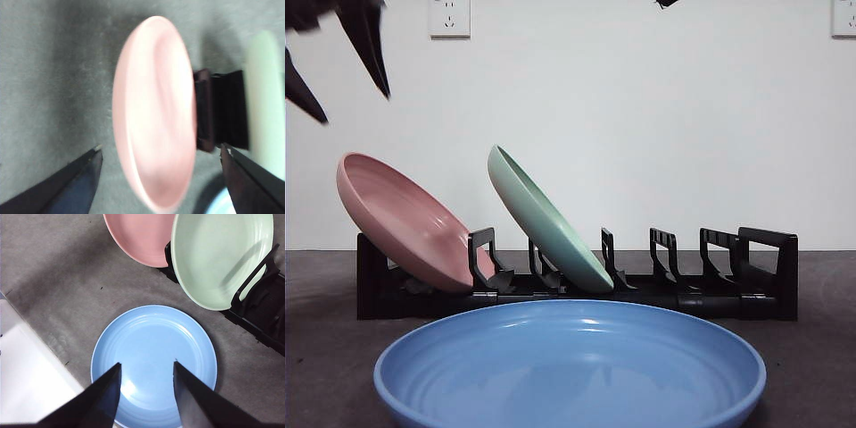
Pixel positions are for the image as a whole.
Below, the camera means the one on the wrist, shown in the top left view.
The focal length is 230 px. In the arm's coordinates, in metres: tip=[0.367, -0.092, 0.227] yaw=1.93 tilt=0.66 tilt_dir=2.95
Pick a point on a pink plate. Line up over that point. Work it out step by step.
Pink plate: at (154, 112)
Spot straight below the gripper: (108, 145)
Gap right in the picture ~ 0.041 m
Gap up in the picture ~ 0.039 m
Picture right, in the arm's axes = (cos(yaw), sin(yaw)) = (cos(1.93), sin(1.93)) = (-0.352, 0.936)
Picture up, in the arm's axes = (-sin(yaw), cos(yaw)) = (-0.936, -0.352)
Move = gap right * picture right + gap up * picture up = 0.041 * (-0.352, 0.936) + 0.039 * (-0.936, -0.352) = (-0.051, 0.025) m
Target = tip + move = (0.367, -0.092) + (-0.051, 0.025) = (0.316, -0.067) m
Distance to move = sqrt((-0.051)**2 + 0.025**2) = 0.057 m
Lined up before the move (within 0.02 m)? 0.057 >= 0.02, so no
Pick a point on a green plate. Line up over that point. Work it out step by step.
Green plate: at (267, 101)
Spot straight below the gripper: (108, 145)
Gap right in the picture ~ 0.122 m
Gap up in the picture ~ 0.041 m
Picture right, in the arm's axes = (cos(yaw), sin(yaw)) = (cos(1.93), sin(1.93)) = (-0.352, 0.936)
Picture up, in the arm's axes = (-sin(yaw), cos(yaw)) = (-0.936, -0.352)
Move = gap right * picture right + gap up * picture up = 0.122 * (-0.352, 0.936) + 0.041 * (-0.936, -0.352) = (-0.081, 0.100) m
Target = tip + move = (0.367, -0.092) + (-0.081, 0.100) = (0.286, 0.008) m
Distance to move = sqrt((-0.081)**2 + 0.100**2) = 0.129 m
Lined up before the move (within 0.02 m)? 0.129 >= 0.02, so no
